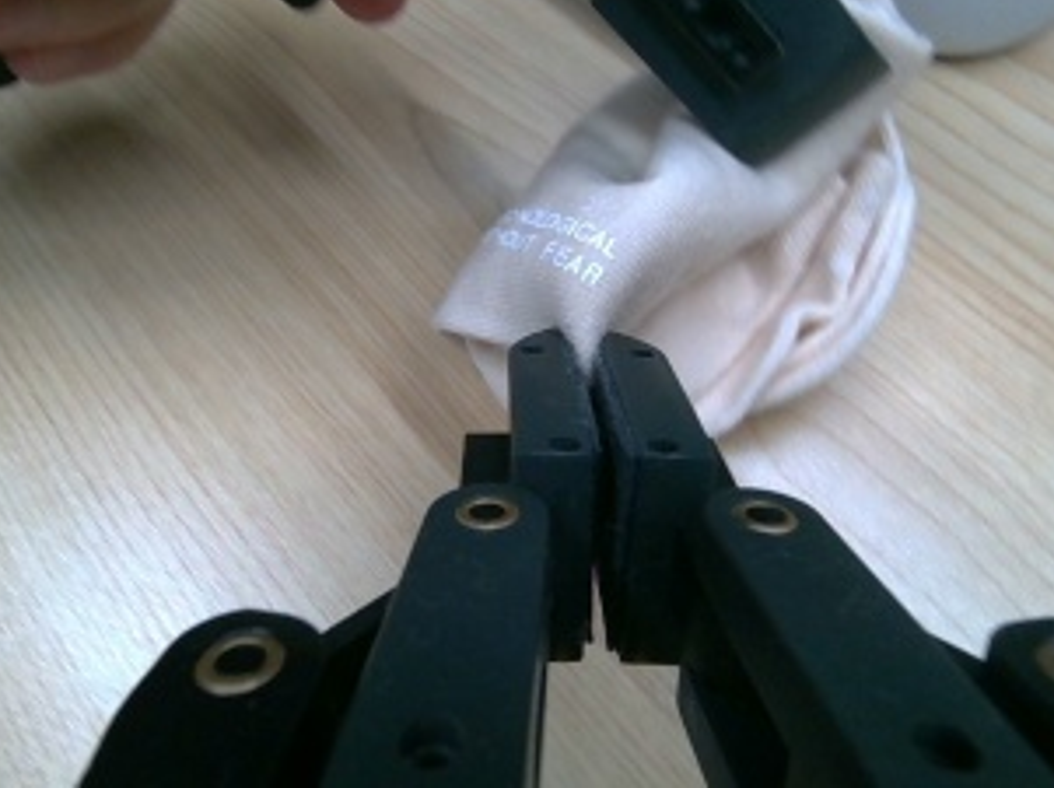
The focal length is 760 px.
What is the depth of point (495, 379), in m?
0.130
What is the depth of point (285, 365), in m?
0.136
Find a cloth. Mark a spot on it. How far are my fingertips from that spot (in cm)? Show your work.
Where the fingertips would meet: at (577, 411), depth ≈ 11.2 cm
Cloth: at (723, 257), depth ≈ 10.8 cm
Ahead = object depth - fingertip depth = 10.8 - 11.2 = -0.4 cm
Right of the fingertips ≈ 2.0 cm
Down from the fingertips ≈ -2.2 cm
Straight-line distance = √(ahead² + right² + down²) = √((-0.4)² + 2.0² + (-2.2)²) = 3.0 cm
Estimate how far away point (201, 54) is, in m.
0.175
